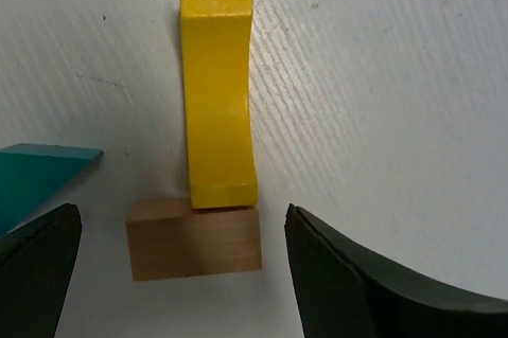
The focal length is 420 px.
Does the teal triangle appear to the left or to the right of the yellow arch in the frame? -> left
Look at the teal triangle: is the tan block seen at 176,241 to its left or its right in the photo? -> right
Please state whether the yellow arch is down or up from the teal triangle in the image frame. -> up
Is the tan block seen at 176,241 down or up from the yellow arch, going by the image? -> down
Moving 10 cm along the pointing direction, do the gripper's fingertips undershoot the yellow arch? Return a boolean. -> false
